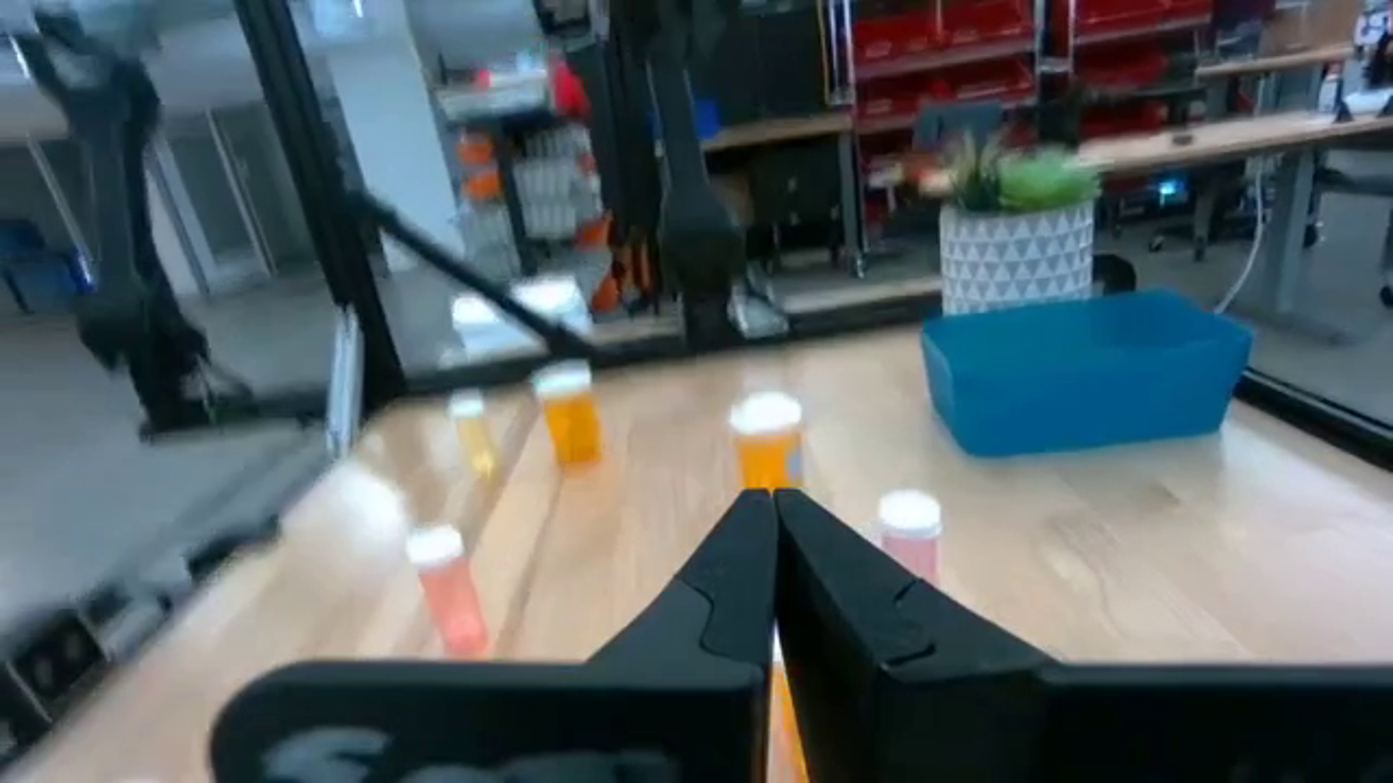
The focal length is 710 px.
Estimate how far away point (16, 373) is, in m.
4.37
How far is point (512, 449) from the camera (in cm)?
61.0
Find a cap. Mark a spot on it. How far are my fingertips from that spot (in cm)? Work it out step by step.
Where the fingertips would meet: at (767, 515), depth ≈ 10.9 cm
Cap: at (910, 512), depth ≈ 31.5 cm
Ahead = object depth - fingertip depth = 31.5 - 10.9 = 20.6 cm
Right of the fingertips ≈ 8.4 cm
Down from the fingertips ≈ 3.4 cm
Distance = √(ahead² + right² + down²) = √(20.6² + 8.4² + 3.4²) = 22.5 cm
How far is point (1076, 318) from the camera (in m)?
0.54
